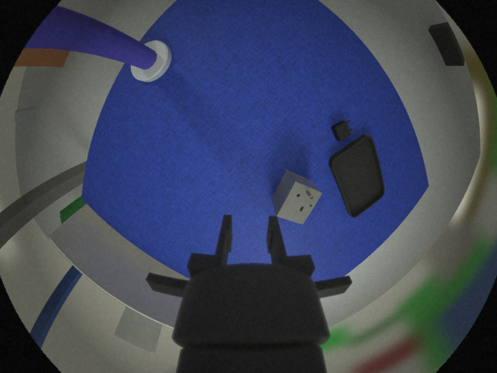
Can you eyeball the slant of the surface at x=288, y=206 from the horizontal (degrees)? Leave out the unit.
0
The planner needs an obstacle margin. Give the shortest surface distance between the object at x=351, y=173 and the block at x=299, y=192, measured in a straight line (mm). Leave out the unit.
52
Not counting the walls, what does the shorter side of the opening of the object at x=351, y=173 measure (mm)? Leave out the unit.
118
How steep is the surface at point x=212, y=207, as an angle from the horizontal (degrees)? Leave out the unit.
0
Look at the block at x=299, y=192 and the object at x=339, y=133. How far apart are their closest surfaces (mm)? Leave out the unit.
103
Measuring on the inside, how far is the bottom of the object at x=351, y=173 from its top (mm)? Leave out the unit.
14
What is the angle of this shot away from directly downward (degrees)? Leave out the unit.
23
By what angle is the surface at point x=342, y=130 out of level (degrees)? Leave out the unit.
0
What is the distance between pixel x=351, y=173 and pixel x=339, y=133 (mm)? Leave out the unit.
107
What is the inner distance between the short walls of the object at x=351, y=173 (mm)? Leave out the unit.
178
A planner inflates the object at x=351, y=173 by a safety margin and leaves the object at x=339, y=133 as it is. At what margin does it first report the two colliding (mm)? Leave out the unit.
23
